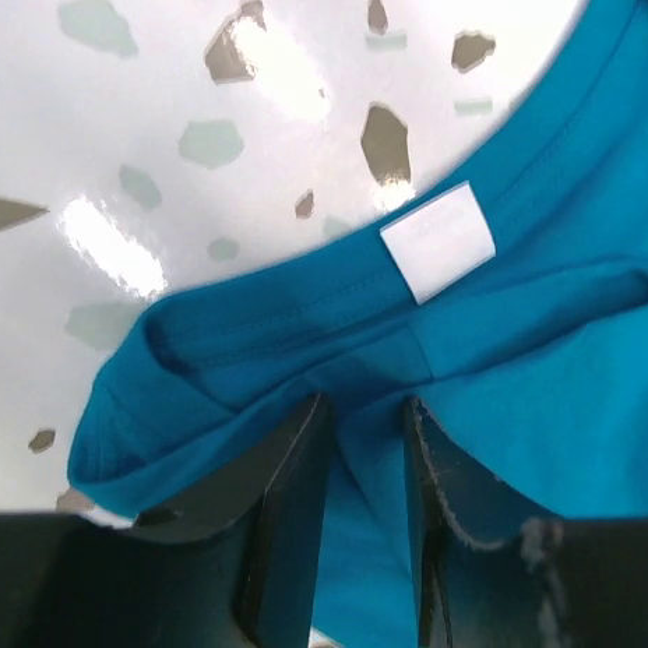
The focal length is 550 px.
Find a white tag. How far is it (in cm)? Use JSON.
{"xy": [439, 242], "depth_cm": 14.4}
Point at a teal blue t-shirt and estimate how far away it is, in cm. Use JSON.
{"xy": [631, 365], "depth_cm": 15.7}
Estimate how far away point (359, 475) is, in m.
0.151
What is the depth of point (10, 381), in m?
0.134
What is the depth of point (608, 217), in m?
0.151
